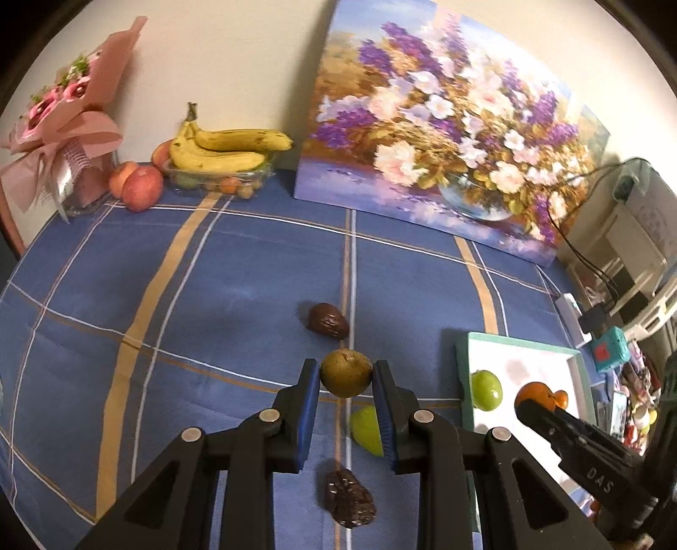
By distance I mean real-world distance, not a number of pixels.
pixel (224, 107) ↔ pixel (527, 319) distance:
24.7 inches
camera-to-pixel (187, 462) distance:
1.9 inches
pixel (274, 219) observed depth:
13.7 inches
depth reading for pixel (244, 354):
9.1 inches
pixel (327, 359) depth from viewpoint:
4.7 inches
